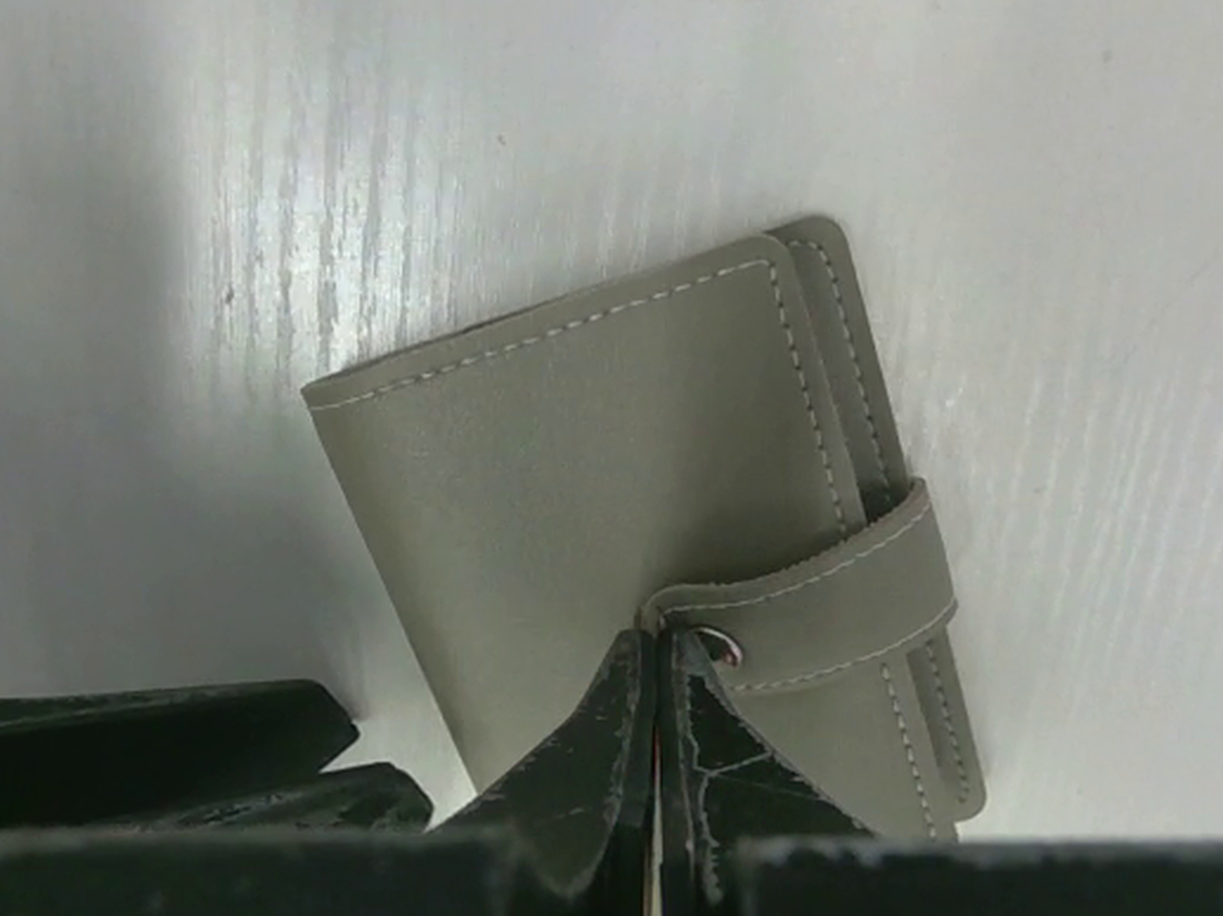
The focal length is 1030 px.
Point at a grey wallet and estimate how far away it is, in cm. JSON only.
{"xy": [618, 465], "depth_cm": 15.4}
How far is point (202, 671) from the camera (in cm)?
17.4
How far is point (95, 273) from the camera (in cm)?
15.2
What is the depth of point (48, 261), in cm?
15.2
